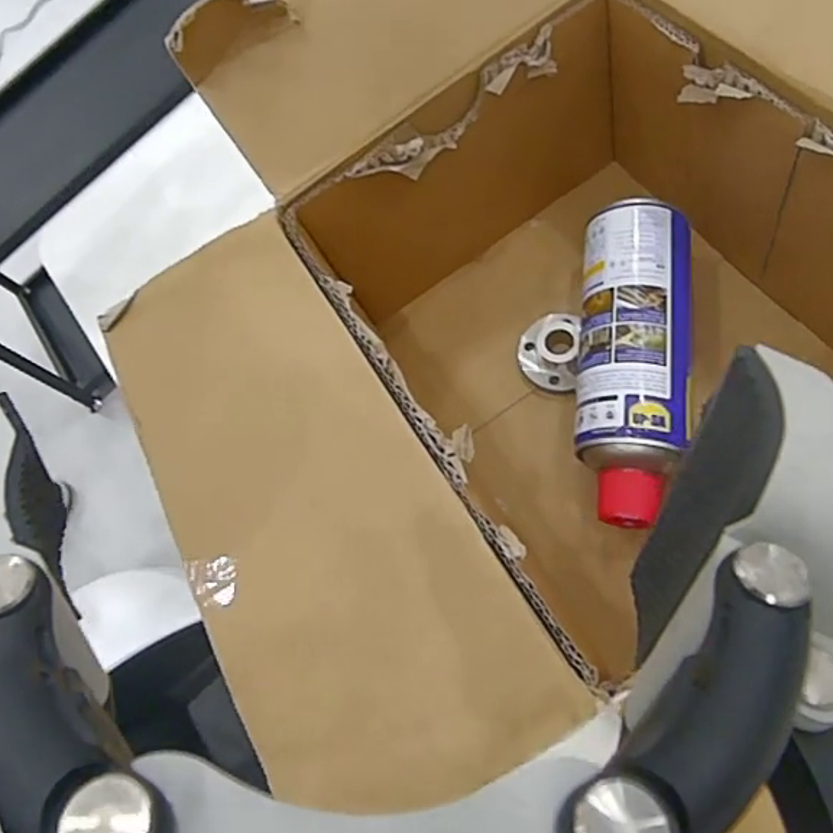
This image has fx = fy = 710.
What is the distance between the can at [635, 266] and the silver flanged hub at [551, 340], measured point to point? Measure in centimeters. Return JSON.
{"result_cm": 8.5}
For a 3 cm opening, is the can at [635, 266] narrow enough? Return JSON.
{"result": false}
What is the true length of the can at [635, 266], not its size in pixels? Measure in centimeters. Return JSON.
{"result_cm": 19.7}
If I'm looking through this camera, how far away is the can at [635, 266]? Measure in centimeters. Return JSON.
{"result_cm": 42.1}
